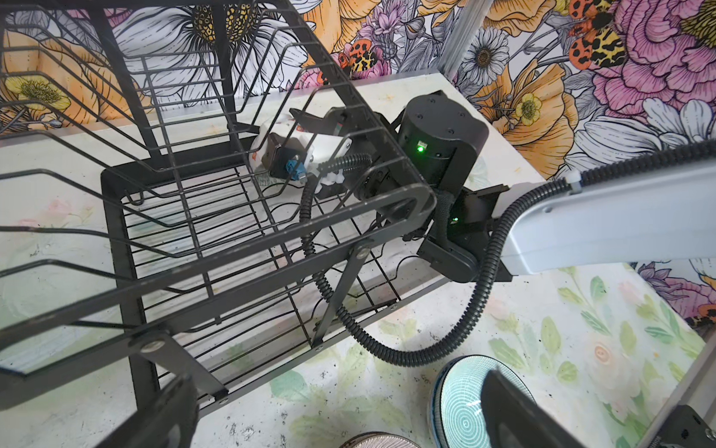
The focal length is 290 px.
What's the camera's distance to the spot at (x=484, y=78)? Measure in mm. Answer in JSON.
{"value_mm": 751}
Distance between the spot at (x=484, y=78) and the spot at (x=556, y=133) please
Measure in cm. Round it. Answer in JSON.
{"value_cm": 22}
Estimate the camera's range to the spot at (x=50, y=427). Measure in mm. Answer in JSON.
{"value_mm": 251}
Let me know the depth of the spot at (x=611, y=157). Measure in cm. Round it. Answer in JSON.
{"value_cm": 59}
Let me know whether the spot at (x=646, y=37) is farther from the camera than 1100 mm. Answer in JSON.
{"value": false}
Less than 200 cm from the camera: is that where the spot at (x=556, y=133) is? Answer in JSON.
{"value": true}
